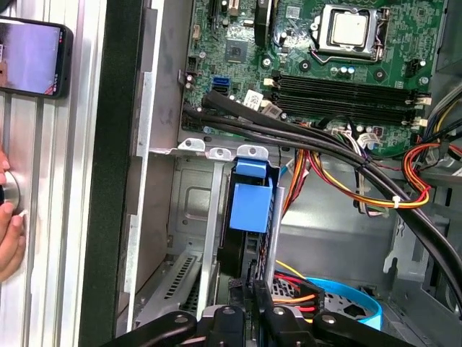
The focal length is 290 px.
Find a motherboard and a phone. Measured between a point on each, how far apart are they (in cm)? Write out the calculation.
Motherboard: at (308, 61), depth: about 29.0 cm
Phone: at (36, 48), depth: about 31.1 cm
Offset across the image: about 29.5 cm
Depth offset = 31.1 - 29.0 = 2.1 cm
Straight-line distance = sqrt(offset across the image^2 + depth offset^2) = sqrt(29.5^2 + 2.1^2) = 29.6 cm
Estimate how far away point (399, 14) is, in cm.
28.4
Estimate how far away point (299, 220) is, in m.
0.321
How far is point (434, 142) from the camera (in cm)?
25.8
